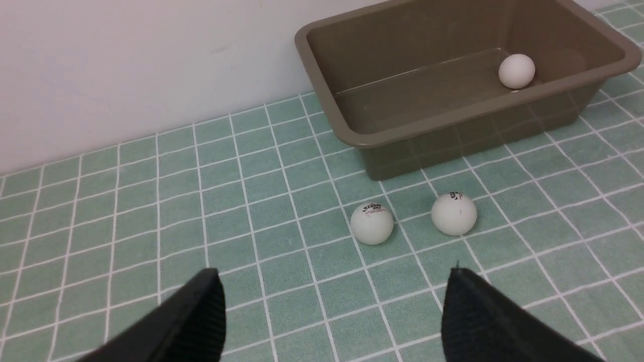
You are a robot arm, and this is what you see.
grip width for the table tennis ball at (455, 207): 3.9 cm
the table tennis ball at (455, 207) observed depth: 40.6 cm
